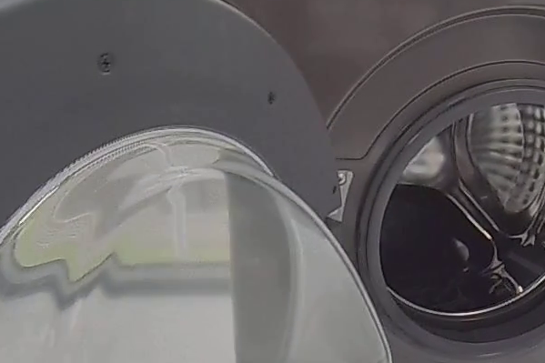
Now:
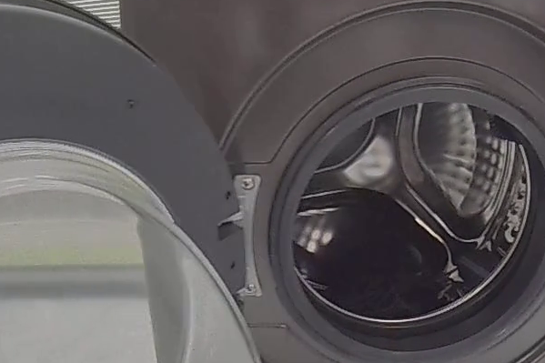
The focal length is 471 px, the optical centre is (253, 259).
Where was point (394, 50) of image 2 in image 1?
[483, 53]
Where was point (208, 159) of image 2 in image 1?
[323, 154]
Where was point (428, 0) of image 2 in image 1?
[517, 7]
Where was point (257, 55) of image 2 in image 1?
[356, 54]
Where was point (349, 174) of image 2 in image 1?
[406, 171]
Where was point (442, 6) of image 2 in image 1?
[528, 13]
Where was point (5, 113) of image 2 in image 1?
[170, 99]
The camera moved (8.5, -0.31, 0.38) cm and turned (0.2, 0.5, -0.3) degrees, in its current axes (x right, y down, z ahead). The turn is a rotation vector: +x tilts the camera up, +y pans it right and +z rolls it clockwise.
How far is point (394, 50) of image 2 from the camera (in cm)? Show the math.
Match in image 1: (483, 53)
Lens distortion: too large to triangulate
Estimated depth ≈ 38.6 cm
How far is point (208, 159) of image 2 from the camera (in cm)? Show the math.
Match in image 1: (323, 154)
Lens distortion: small
With the camera's turn undone = (323, 154) rotated by (-0.2, -0.5, 0.3) degrees = (319, 156)
Disparity in x = 319 − 208 = 111 px
Pixels from centre = 319 − 253 = 66 px
Depth = (focal length × move right − pixels from centre × move ahead) ÷ disparity = (471 × 8.5 − 66 × 0.38) ÷ 111 = (4003.5 − 25.08) ÷ 111 = 3978.42 ÷ 111 = 35.8 cm
